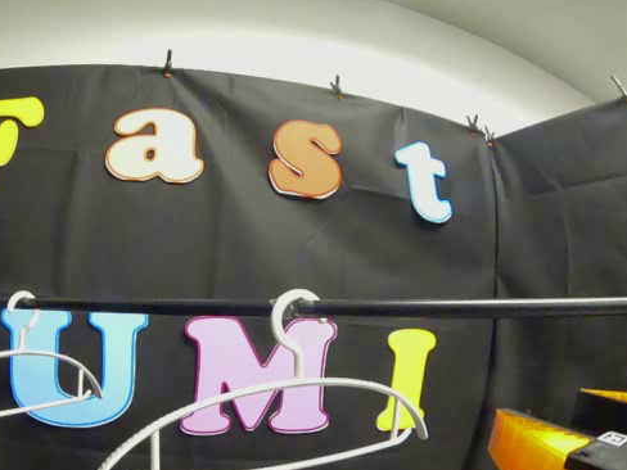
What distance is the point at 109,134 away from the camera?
934mm

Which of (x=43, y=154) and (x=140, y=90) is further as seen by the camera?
(x=140, y=90)

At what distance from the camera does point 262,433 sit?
79.7 centimetres

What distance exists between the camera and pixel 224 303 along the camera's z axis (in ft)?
1.267

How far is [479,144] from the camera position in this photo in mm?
1419

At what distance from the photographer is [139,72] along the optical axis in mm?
1048

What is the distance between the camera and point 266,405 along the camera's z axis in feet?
2.650

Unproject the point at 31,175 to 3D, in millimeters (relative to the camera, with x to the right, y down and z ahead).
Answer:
(-658, -195, 816)

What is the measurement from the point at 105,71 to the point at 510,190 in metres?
1.333

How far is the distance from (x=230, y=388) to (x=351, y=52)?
131.6 cm

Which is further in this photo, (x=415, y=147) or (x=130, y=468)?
(x=415, y=147)

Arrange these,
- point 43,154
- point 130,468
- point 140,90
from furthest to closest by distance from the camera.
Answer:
1. point 140,90
2. point 43,154
3. point 130,468

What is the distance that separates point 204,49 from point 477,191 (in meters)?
1.012

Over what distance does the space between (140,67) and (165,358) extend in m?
0.939

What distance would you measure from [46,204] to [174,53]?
0.706m

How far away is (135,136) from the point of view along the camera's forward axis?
956 mm

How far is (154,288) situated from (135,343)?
14.9 centimetres

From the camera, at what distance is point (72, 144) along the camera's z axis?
885 mm

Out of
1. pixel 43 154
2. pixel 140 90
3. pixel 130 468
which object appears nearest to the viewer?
pixel 130 468

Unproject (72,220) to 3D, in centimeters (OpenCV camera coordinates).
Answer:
(-54.2, -5.5, 82.5)

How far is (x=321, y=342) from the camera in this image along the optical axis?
2.912 feet

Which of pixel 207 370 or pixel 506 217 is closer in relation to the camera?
pixel 207 370

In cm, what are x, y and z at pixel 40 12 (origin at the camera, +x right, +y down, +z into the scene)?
(-84.9, -99.2, 104.9)
